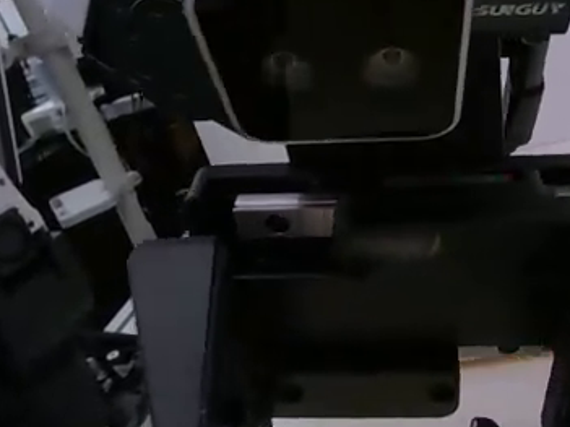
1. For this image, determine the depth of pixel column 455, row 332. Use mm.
147 mm
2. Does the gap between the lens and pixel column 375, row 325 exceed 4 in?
yes
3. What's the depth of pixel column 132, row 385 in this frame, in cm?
49.4 cm
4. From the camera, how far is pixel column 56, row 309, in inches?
16.0 in
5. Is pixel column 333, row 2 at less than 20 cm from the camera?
yes
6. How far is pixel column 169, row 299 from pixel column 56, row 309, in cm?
30.8 cm
